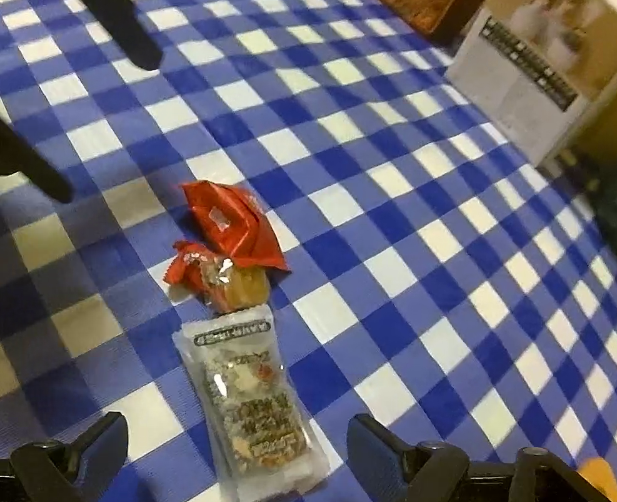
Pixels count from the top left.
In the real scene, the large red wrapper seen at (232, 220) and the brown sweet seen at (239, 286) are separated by 3 cm, point to point.
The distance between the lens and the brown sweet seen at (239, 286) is 20 cm.
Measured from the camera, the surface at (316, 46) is 38 cm away.
